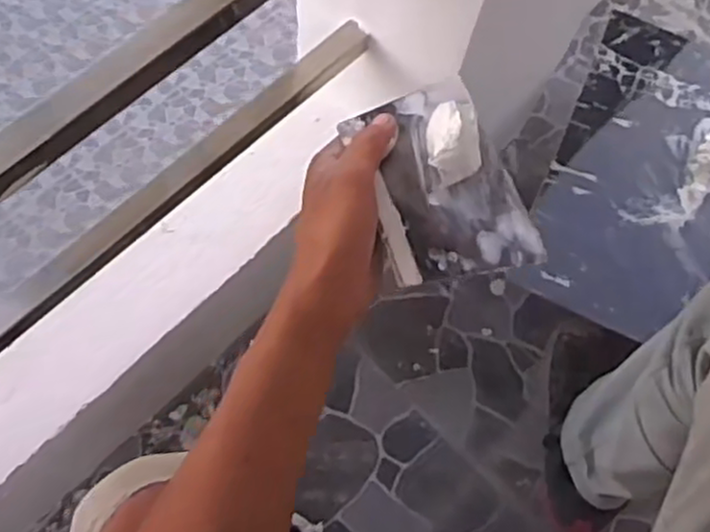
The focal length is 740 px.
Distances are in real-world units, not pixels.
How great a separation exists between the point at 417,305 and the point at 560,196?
246 millimetres

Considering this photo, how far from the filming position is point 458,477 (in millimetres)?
968

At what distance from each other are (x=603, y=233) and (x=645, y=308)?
9.7cm

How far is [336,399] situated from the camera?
969mm

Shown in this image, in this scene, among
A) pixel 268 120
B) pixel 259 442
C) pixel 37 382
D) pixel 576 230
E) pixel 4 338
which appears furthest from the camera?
pixel 576 230

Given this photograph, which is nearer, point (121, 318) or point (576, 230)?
point (121, 318)

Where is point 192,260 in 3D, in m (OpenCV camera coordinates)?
(-0.176, -0.006, 0.804)

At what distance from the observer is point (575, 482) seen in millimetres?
852

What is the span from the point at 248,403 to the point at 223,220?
1.321 ft

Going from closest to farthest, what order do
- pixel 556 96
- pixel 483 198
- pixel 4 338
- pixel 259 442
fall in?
pixel 259 442
pixel 483 198
pixel 4 338
pixel 556 96

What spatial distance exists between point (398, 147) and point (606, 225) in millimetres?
466

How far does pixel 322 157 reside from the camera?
484mm

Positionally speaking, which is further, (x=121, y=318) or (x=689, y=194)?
(x=689, y=194)

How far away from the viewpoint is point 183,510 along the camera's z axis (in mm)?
418

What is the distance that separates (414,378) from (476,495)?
169 mm

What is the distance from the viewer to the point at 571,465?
861 millimetres

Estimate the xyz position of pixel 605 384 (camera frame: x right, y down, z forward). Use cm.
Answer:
(28.3, 13.4, 84.5)

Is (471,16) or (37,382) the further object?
(37,382)

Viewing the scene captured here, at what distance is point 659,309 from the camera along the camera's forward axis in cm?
85.8

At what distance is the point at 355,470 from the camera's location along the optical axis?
3.138 feet

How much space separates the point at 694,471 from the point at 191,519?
15.24 inches

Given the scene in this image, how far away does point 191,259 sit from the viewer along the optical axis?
2.637ft

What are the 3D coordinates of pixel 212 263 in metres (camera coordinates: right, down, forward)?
(-0.156, -0.003, 0.816)
